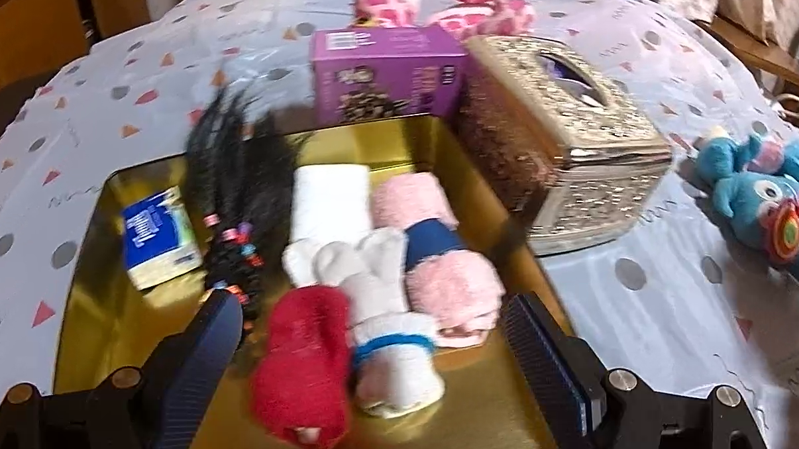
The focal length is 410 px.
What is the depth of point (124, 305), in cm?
24.8
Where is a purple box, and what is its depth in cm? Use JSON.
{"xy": [370, 72], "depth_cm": 29.9}
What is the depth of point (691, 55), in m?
0.512
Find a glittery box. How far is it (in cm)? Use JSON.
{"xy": [562, 144], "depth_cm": 22.1}
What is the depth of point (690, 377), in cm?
19.5
